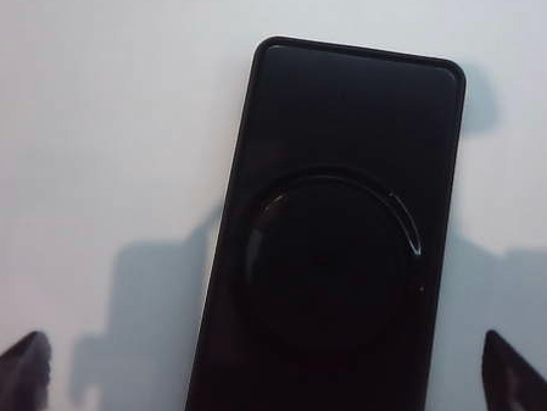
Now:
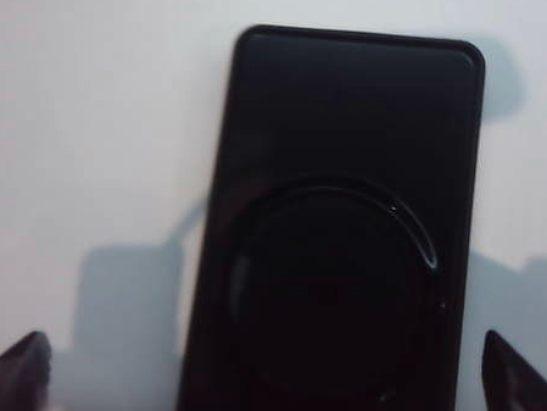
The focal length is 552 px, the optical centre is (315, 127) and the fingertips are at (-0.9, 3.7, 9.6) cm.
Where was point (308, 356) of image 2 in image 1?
[309, 318]
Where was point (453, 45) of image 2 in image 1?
[440, 63]
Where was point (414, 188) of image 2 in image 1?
[403, 182]
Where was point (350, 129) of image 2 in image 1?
[351, 129]
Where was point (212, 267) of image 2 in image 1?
[230, 245]
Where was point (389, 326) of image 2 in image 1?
[377, 297]
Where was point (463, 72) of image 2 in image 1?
[447, 86]
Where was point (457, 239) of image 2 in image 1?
[438, 228]
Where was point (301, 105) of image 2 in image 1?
[311, 106]
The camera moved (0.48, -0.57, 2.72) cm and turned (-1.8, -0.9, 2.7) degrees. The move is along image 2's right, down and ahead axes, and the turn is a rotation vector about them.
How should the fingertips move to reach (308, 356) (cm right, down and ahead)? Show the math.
In image 1: (309, 318)
Lens distortion: small
Without the rotation = (309, 318) rotated by (1.8, 0.9, -2.7) degrees = (326, 299)
Shift in y = 299 - 356 = -57 px
Pixels from centre = 299 - 127 = 172 px
Depth = (focal length · move down - pixels from centre · move ahead) / shift = (552 · (-0.57) - 172 · 2.72) / (-57) = (-314.64 - 467.84) / (-57) = -782.48 / (-57) = 13.7 cm
Right of the camera = (x - centre x) · depth / focal length = (308 - 315) · 13.7 / 552 = -0.2 cm
Down from the camera = (y - centre y) · depth / focal length = (356 - 127) · 13.7 / 552 = 5.7 cm
From the fingertips = (right, down, depth) - fingertips = (-0.2, 5.7, 13.7) - (-0.9, 3.7, 9.6) = (0.7, 2.0, 4.1) cm
If I closed now, would that point be between the fingertips? no
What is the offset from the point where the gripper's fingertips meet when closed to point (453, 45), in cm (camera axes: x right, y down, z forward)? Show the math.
In image 1: (440, 63)
Lens distortion: small
Without the rotation = (440, 63) rotated by (1.8, 0.9, -2.7) degrees = (446, 39)
Shift in x = 446 - 453 = -7 px, too small to triangulate
Depth by eye ≈ 14.8 cm
Right of the camera = (x - centre x) · depth / focal length = (453 - 315) · 14.8 / 552 = 3.7 cm
Down from the camera = (y - centre y) · depth / focal length = (45 - 127) · 14.8 / 552 = -2.2 cm
From the fingertips = (right, down, depth) - fingertips = (3.7, -2.2, 14.8) - (-0.9, 3.7, 9.6) = (4.6, -5.9, 5.2) cm
If I closed now, would that point be between the fingertips? no
